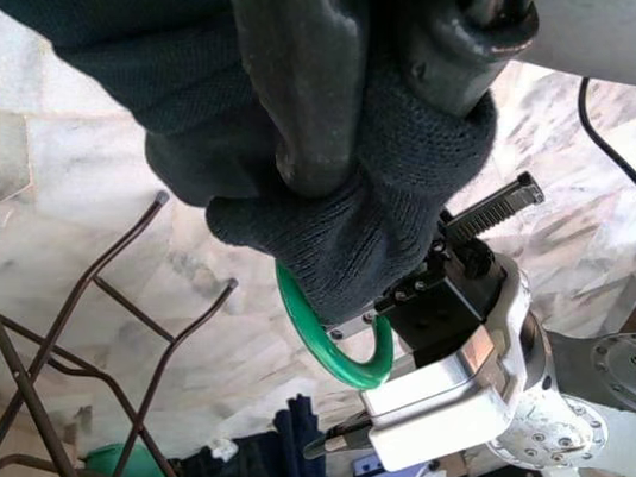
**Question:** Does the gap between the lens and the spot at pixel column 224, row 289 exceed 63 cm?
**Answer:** Yes

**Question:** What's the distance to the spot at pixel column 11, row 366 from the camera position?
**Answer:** 91.9 cm

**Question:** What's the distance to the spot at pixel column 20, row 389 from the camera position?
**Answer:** 88.2 cm

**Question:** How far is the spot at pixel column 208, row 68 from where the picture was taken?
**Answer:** 10.2 cm

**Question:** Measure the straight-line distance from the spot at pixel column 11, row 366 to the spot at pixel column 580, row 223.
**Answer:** 168.1 cm

